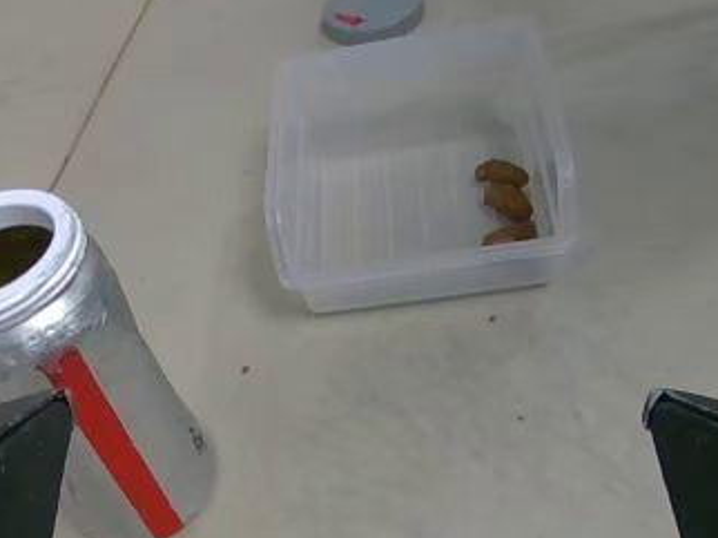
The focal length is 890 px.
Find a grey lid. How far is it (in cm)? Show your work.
Position in the image: (371, 10)
Endpoints: (324, 11), (422, 11)
Span in the image = 422 − 324 = 98 px
Physical span ≈ 4.8 cm
Depth = focal length × physical span ÷ span in the image = 890 × 4.8 ÷ 98 = 43.6 cm
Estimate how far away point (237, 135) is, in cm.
40.3
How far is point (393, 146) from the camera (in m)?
0.373
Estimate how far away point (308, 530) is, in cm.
27.7
